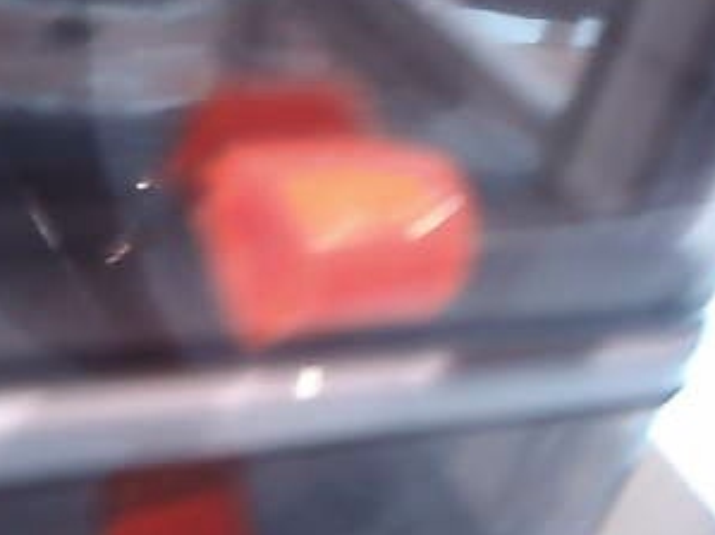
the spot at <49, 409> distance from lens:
10 centimetres
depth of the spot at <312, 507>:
12 centimetres
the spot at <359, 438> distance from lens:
12 centimetres
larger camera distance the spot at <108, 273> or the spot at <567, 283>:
the spot at <567, 283>
